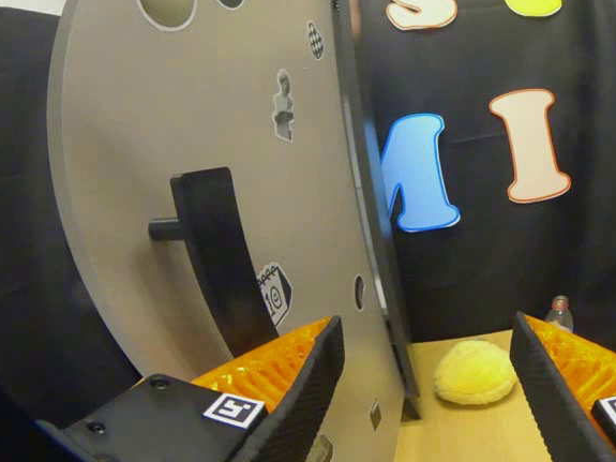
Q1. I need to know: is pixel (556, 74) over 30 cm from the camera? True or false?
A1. true

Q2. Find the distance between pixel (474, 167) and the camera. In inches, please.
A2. 26.8 in

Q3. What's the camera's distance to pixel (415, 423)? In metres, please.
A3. 0.557 m

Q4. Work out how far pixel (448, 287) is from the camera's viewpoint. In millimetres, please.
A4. 779 mm

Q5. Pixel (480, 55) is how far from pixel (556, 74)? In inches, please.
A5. 7.3 in

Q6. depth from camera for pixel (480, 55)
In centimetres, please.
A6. 60.4 cm

